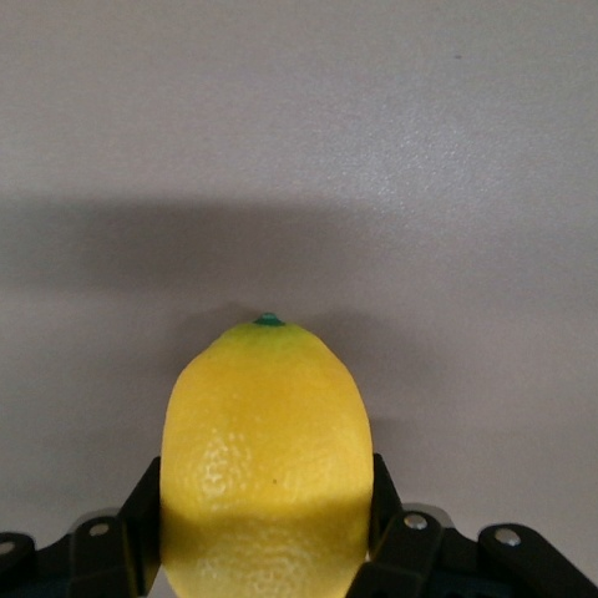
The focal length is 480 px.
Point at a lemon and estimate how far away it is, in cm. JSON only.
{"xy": [267, 474], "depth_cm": 11.8}
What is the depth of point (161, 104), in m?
0.142
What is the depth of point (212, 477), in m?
0.120
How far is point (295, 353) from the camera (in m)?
0.137
